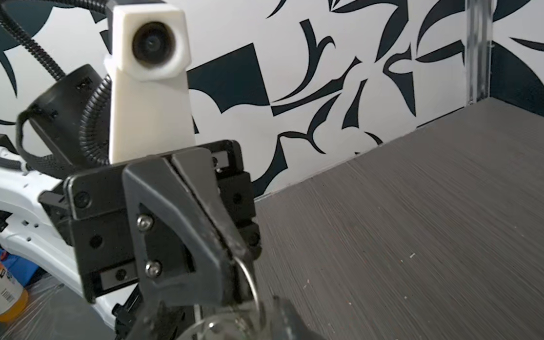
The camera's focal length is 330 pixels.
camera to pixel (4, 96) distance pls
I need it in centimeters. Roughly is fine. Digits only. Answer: 52
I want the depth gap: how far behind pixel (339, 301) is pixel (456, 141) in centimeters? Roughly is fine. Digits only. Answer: 19
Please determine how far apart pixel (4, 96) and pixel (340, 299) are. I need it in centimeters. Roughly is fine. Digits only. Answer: 65
